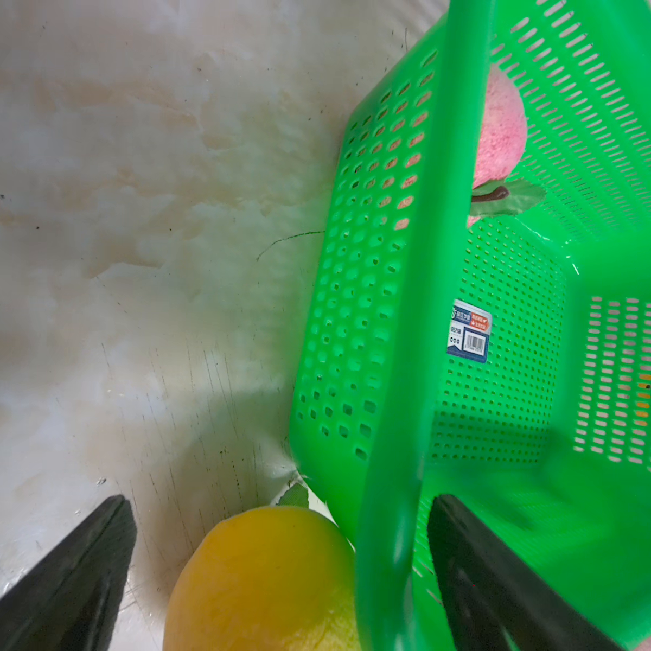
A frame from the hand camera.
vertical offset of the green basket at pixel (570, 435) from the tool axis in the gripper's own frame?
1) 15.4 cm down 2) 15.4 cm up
1) 15.4 cm down

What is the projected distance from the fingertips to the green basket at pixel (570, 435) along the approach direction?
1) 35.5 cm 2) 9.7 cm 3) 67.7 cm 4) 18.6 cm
4) 18.6 cm

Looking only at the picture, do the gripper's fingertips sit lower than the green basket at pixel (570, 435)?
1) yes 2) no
1) yes

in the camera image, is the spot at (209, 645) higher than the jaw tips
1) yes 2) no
2) no

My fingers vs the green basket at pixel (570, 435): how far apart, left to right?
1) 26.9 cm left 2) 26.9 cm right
2) 26.9 cm right

